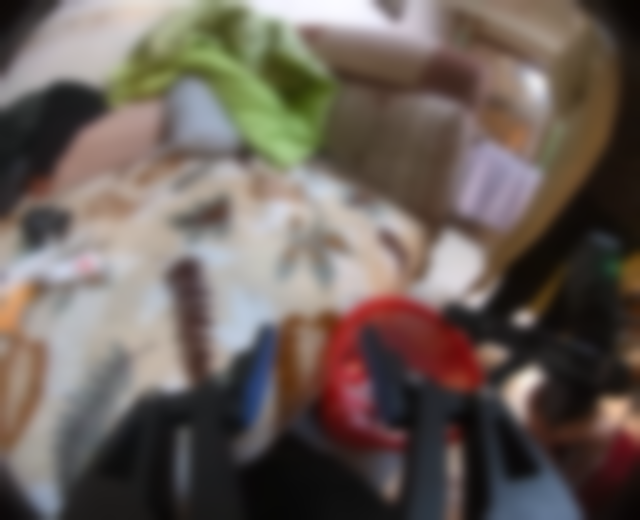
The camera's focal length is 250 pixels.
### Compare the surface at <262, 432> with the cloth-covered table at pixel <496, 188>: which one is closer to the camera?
surface at <262, 432>

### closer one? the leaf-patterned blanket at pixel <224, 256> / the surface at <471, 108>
leaf-patterned blanket at pixel <224, 256>

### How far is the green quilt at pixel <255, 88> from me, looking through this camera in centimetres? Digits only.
56.7

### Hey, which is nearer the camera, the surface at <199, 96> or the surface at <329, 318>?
surface at <329, 318>

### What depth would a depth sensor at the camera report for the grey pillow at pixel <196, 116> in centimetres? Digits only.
51.1

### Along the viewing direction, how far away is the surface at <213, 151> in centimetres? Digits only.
57.7

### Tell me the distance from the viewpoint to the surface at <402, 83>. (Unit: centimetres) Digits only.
53.2

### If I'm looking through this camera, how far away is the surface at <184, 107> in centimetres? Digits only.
49.7

